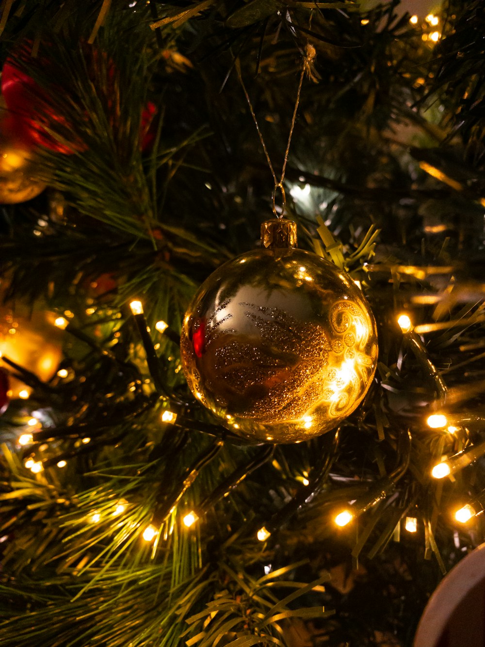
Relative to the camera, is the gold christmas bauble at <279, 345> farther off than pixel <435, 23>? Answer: No.
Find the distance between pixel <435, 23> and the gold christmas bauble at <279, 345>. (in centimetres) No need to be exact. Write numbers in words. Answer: Twenty-two centimetres.
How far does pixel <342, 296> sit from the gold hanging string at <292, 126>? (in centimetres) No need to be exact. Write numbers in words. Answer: Seven centimetres.
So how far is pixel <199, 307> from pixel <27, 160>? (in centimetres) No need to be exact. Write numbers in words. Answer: Twelve centimetres.
